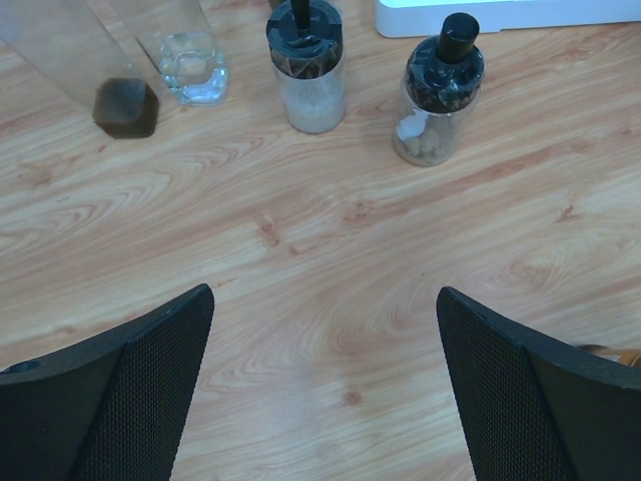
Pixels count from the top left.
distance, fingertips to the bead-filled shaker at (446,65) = 218 millimetres
